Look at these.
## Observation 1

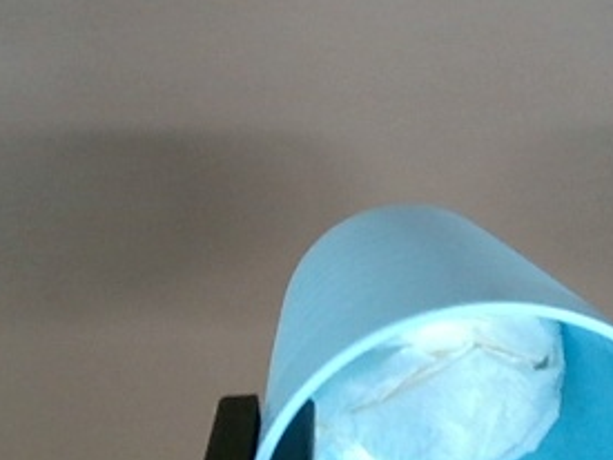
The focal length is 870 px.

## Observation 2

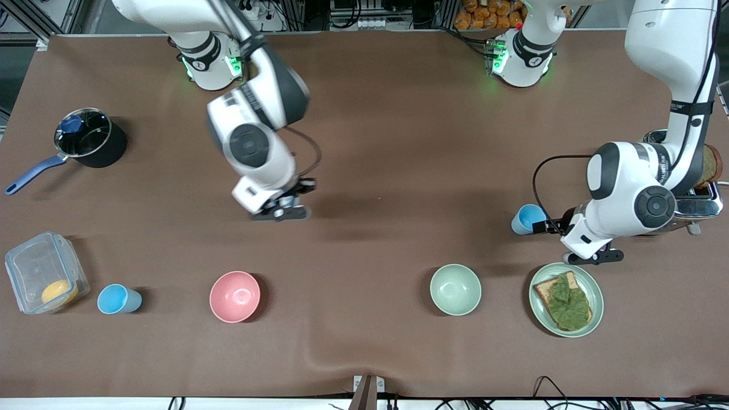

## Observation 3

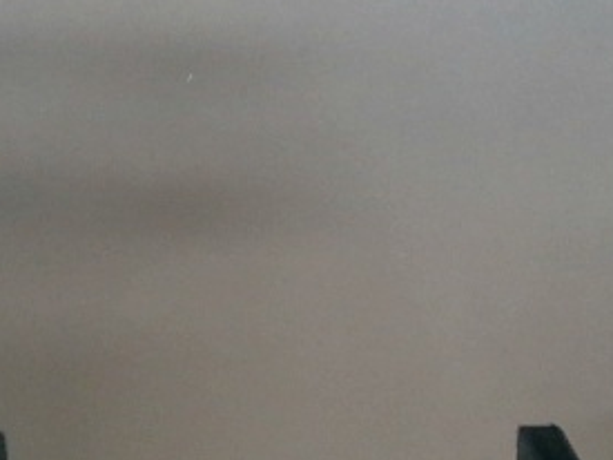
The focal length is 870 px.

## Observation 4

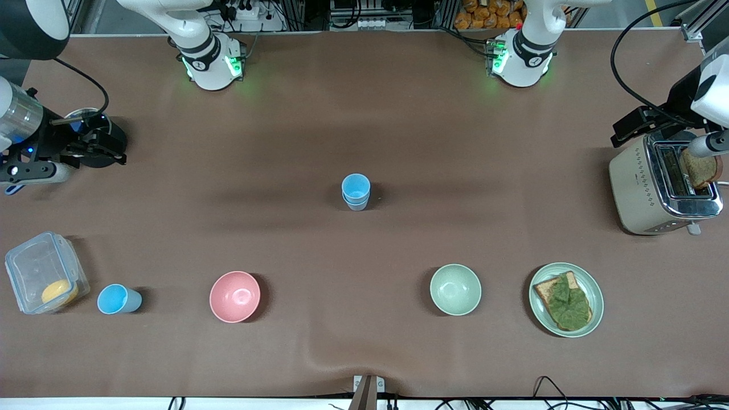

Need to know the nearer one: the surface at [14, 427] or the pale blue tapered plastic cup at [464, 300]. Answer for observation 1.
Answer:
The pale blue tapered plastic cup at [464, 300].
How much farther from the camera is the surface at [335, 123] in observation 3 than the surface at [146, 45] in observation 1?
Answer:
22.5 cm.
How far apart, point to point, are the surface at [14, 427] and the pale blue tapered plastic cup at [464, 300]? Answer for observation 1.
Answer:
About 28.8 cm.
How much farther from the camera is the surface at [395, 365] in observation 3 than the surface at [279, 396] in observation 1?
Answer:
44.7 cm.
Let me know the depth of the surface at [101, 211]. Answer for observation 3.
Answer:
About 56.2 cm.
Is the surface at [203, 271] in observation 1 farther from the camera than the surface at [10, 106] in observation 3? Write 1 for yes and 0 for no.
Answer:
0
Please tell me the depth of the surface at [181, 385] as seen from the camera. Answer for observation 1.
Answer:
About 36.9 cm.
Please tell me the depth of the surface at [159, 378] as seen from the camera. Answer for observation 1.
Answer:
About 36.8 cm.
